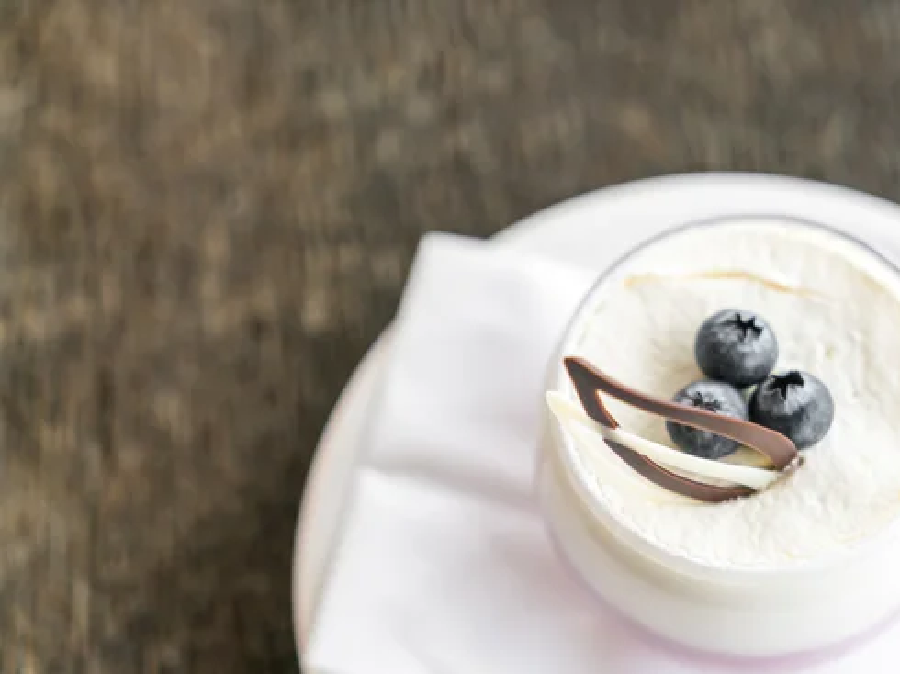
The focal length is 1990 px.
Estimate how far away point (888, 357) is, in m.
0.373
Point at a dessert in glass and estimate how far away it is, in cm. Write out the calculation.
Pixel: (757, 438)
Opposite edges: (731, 654), (776, 217)
Apparent size = √((776 - 731)² + (654 - 217)²) = 439 px
True size ≈ 8.0 cm
Distance = focal length × true size / apparent size = 1990 × 8.0 / 439 = 36.3 cm
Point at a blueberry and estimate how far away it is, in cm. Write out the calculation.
Pixel: (709, 403)
Opposite edges: (695, 454), (719, 381)
Apparent size = √((719 - 695)² + (454 - 381)²) = 77 px
True size ≈ 1.4 cm
Distance = focal length × true size / apparent size = 1990 × 1.4 / 77 = 36.2 cm
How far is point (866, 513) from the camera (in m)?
0.355
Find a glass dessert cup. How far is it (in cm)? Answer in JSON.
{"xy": [755, 588], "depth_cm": 35.0}
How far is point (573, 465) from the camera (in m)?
0.364
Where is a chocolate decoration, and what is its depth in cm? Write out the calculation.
Pixel: (680, 415)
Opposite edges: (566, 373), (785, 469)
Apparent size = √((785 - 566)² + (469 - 373)²) = 239 px
True size ≈ 4.2 cm
Distance = focal length × true size / apparent size = 1990 × 4.2 / 239 = 35.0 cm
